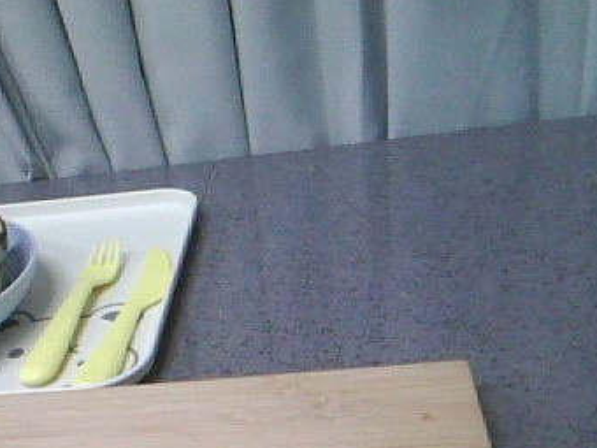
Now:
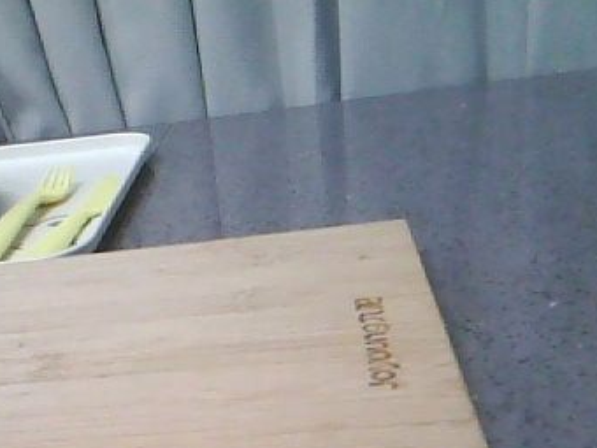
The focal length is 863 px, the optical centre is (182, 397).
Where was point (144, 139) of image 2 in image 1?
[191, 200]
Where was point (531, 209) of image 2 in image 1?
[591, 330]
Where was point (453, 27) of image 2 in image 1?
[507, 66]
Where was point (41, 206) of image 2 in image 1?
[94, 290]
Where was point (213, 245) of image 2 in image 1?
[273, 381]
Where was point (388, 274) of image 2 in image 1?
[455, 446]
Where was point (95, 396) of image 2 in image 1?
out of view
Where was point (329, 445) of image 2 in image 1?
out of view
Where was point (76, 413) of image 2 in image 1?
out of view
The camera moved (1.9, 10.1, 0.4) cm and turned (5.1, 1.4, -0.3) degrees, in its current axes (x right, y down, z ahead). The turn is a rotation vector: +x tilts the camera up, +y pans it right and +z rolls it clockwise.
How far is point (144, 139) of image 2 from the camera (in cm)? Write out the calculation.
In image 1: (191, 200)
Lens distortion: small
Corrected for the turn = (191, 200) rotated by (-5.1, -1.4, 0.3) degrees = (171, 279)
Parallax in y = 279 - 139 = 140 px
Pixels from centre = 279 - 397 = -118 px
Depth = (focal length * move down - pixels from centre * move ahead) / parallax = (863 * 10.1 - (-118) * 0.4) / 140 = (8716.3 - (-47.2)) / 140 = 8763.5 / 140 = 62.6 cm
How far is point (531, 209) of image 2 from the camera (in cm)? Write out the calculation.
In image 1: (591, 330)
Lens distortion: small
Corrected for the turn = (591, 330) rotated by (-5.1, -1.4, 0.3) degrees = (564, 409)
Parallax in y = 409 - 209 = 200 px
Pixels from centre = 409 - 397 = 12 px
Depth = (focal length * move down - pixels from centre * move ahead) / parallax = (863 * 10.1 - 12 * 0.4) / 200 = (8716.3 - 4.8) / 200 = 8711.5 / 200 = 43.6 cm
